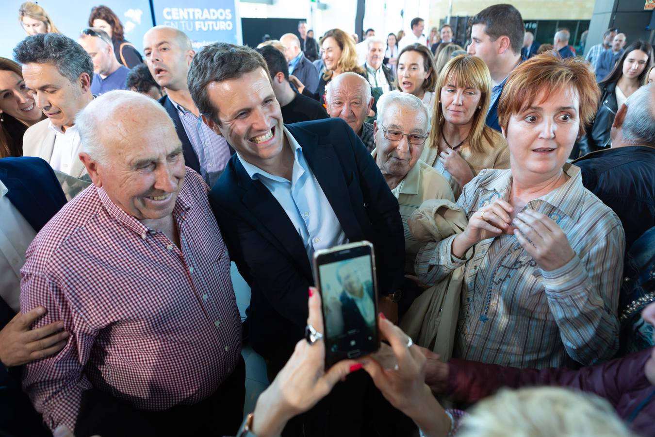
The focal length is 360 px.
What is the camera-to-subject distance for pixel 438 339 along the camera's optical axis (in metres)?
1.66

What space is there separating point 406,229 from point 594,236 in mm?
943

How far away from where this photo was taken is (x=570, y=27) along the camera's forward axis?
1653 centimetres

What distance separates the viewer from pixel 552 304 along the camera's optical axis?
1330 mm

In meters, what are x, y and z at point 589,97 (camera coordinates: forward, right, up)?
(1.46, 1.05, 0.49)

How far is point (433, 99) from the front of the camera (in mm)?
2877

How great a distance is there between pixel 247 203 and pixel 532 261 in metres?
1.21

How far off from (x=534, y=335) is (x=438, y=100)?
76.1 inches

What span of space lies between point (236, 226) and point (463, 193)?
1.19 meters

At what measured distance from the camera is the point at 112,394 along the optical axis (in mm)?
1491

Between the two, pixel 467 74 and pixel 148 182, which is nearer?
pixel 148 182

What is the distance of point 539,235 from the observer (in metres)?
1.24

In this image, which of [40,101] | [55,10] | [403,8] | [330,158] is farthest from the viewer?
[403,8]

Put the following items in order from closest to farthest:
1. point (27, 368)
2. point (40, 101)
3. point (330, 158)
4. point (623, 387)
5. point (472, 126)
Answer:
1. point (623, 387)
2. point (27, 368)
3. point (330, 158)
4. point (40, 101)
5. point (472, 126)

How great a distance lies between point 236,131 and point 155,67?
240cm

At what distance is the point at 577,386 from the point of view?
3.88 feet

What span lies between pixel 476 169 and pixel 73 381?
2.52m

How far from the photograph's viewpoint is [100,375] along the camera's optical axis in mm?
1474

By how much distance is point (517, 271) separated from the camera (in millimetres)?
1486

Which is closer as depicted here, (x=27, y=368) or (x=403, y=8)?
(x=27, y=368)

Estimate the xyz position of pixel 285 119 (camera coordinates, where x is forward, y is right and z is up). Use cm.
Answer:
(374, -44, 102)

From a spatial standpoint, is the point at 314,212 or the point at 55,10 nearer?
the point at 314,212

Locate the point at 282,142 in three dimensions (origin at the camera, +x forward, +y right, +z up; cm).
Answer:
(173, -21, 36)
